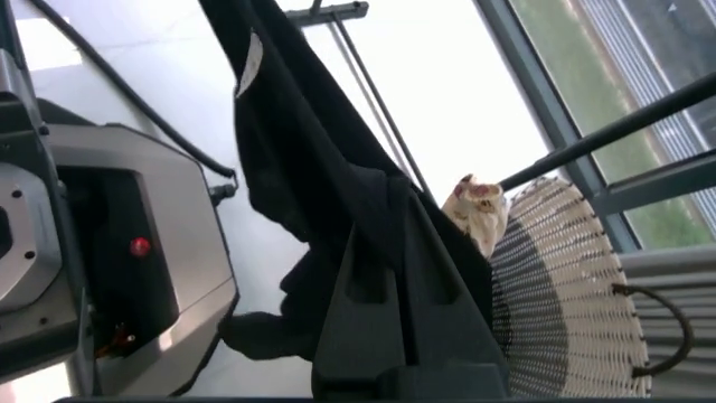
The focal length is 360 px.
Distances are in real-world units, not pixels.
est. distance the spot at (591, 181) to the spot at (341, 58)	99.5 centimetres
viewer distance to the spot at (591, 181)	131.9 centimetres
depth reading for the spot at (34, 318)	32.5 centimetres
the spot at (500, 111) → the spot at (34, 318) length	136.2 centimetres
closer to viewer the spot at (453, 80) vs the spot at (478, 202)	the spot at (478, 202)
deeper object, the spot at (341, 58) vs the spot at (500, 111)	the spot at (500, 111)
